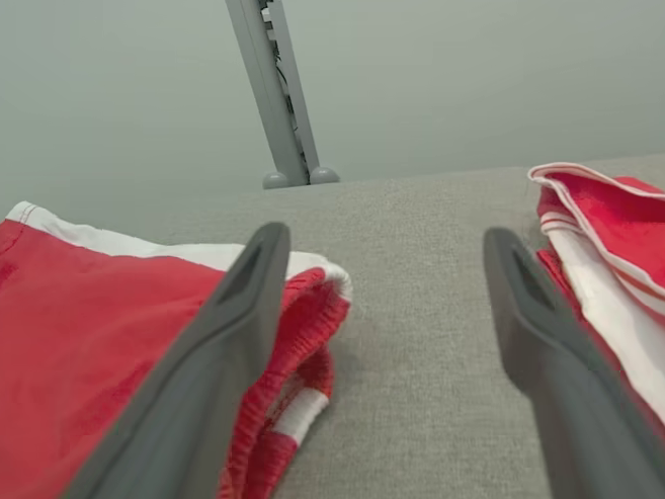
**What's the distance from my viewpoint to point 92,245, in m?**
about 0.342 m

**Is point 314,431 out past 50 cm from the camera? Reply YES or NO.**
NO

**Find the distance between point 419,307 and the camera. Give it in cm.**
about 25.0 cm

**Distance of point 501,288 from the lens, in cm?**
about 9.2 cm

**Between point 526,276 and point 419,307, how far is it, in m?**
about 0.162 m

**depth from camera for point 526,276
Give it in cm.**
about 9.0 cm

